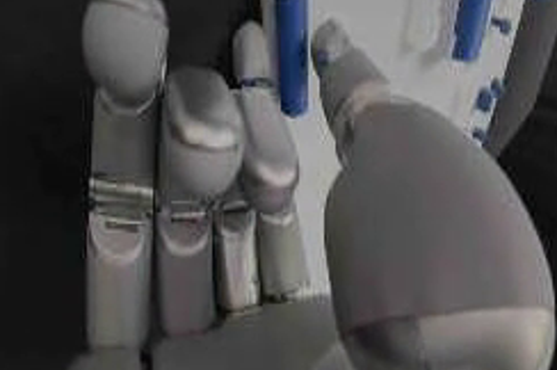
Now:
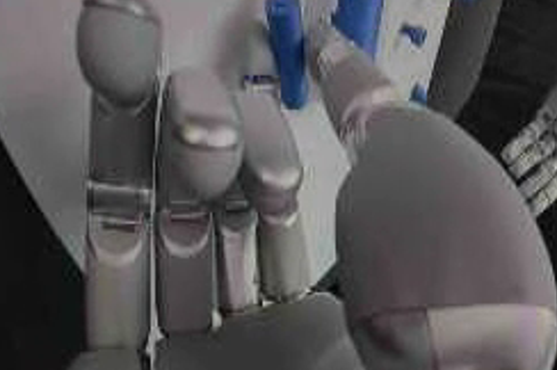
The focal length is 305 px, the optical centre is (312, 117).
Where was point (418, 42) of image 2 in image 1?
[506, 32]
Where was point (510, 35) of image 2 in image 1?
out of view
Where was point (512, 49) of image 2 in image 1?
out of view
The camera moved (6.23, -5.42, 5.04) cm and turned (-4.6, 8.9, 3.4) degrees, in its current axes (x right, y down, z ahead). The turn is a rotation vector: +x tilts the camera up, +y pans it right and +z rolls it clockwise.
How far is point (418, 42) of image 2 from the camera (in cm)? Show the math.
Same point in image 1: (506, 32)
Lens distortion: too large to triangulate
Depth ≈ 24.1 cm
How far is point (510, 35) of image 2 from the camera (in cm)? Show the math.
Same point in image 1: out of view, so can't triangulate
Depth ≈ 153.4 cm
